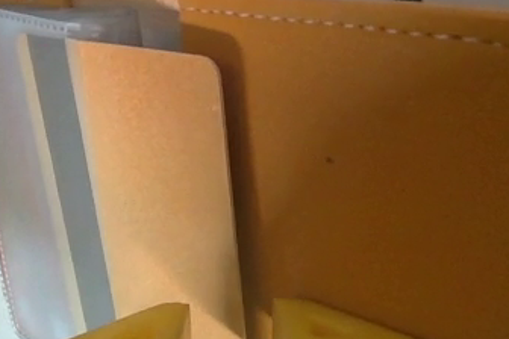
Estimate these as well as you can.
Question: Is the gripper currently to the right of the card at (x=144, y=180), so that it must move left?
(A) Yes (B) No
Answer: A

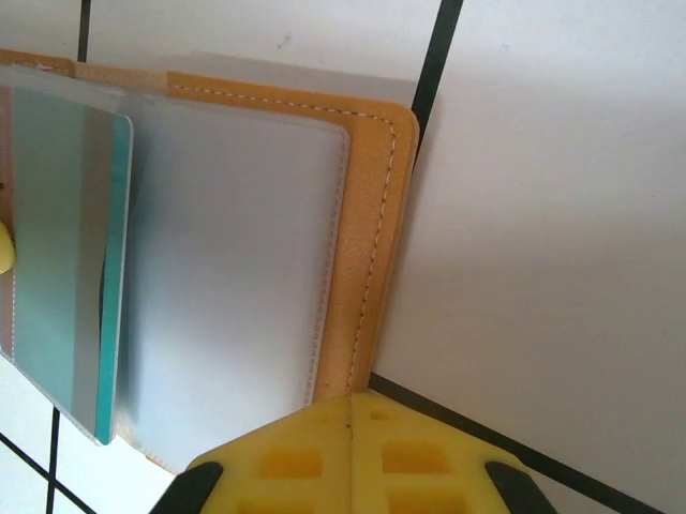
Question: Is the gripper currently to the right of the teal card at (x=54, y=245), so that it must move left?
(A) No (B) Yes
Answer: B

